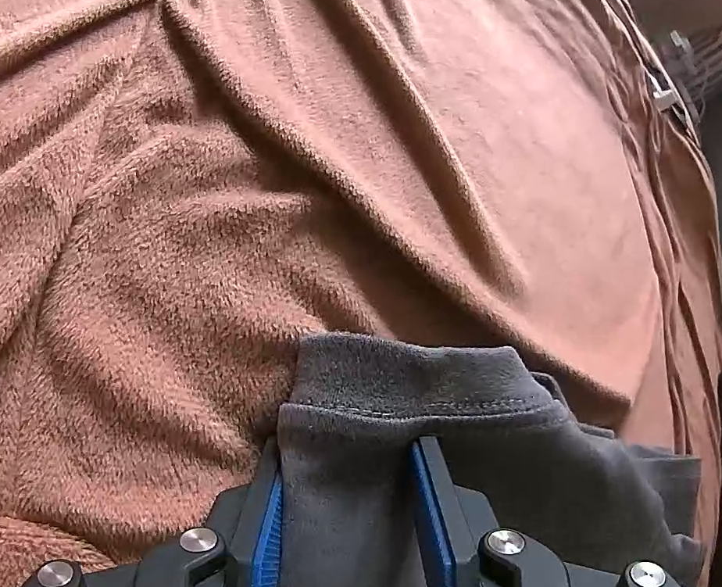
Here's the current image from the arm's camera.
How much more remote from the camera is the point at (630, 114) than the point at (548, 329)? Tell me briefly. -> The point at (630, 114) is 17.6 centimeters farther back.
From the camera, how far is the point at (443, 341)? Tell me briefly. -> Around 13.7 centimeters.
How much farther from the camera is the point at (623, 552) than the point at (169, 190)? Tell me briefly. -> That's about 3.1 centimeters.
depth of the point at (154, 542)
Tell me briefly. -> 7.4 centimeters from the camera.
